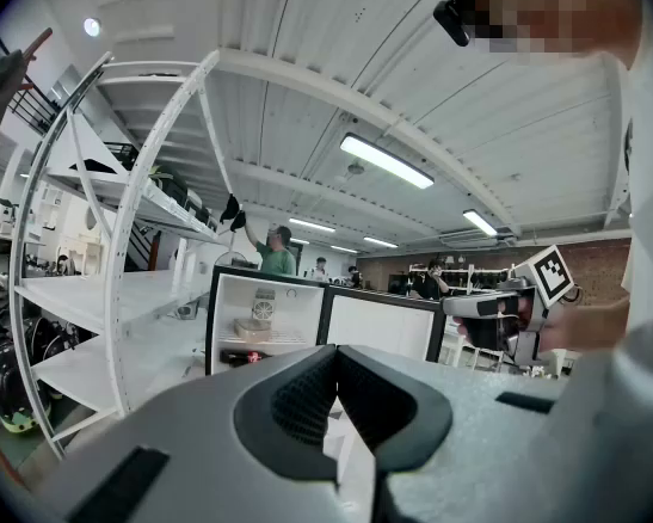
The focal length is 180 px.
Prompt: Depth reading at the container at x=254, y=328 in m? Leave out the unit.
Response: 0.64

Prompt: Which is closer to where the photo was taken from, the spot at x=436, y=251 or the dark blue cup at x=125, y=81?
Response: No dark blue cup in view

